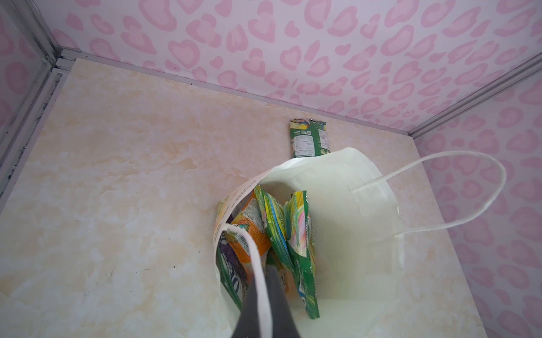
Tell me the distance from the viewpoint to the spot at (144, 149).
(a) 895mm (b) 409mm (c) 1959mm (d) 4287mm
b
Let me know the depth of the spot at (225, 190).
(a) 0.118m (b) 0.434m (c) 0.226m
b
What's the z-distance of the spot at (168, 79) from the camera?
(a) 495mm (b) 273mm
a
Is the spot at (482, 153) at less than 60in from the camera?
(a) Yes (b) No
a
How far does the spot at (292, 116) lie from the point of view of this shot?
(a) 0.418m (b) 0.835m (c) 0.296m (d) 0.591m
d
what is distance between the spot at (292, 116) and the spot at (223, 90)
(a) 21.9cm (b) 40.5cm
a
